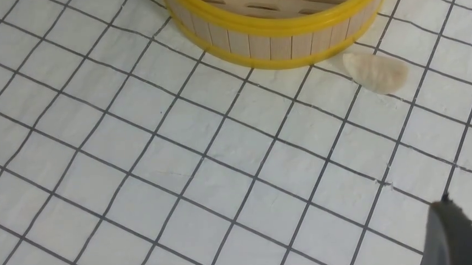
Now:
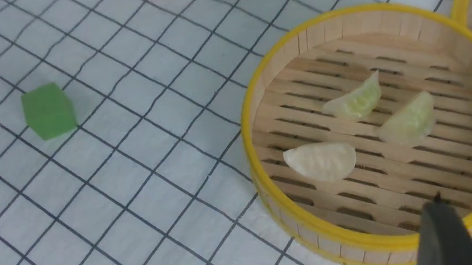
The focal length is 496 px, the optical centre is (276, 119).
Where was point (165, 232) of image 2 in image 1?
[85, 54]
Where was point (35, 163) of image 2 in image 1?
out of view
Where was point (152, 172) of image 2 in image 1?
[65, 6]
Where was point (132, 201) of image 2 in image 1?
[49, 32]
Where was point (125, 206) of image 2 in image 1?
[42, 37]
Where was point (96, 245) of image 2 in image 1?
[18, 71]
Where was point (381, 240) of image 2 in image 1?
[280, 19]
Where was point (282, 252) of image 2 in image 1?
[197, 60]
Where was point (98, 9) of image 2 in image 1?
out of view
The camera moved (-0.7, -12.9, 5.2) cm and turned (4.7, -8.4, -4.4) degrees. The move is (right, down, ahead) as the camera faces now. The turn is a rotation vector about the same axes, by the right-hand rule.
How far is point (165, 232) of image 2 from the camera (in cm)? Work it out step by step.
Match in image 1: (85, 54)
Lens distortion: small
With the camera's turn undone = (85, 54) rotated by (-4.7, 8.4, 4.4) degrees = (169, 86)
Parallax in y = 86 - 232 = -146 px
Pixels from centre = 86 - 119 = -33 px
Depth = (focal length * move down - pixels from centre * move ahead) / parallax = (496 * (-12.9) - (-33) * 5.2) / (-146) = (-6398.4 - (-171.6)) / (-146) = -6226.8 / (-146) = 42.6 cm
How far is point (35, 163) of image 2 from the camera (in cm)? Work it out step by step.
Match in image 1: out of view, so can't triangulate
Depth by eye: about 48.2 cm
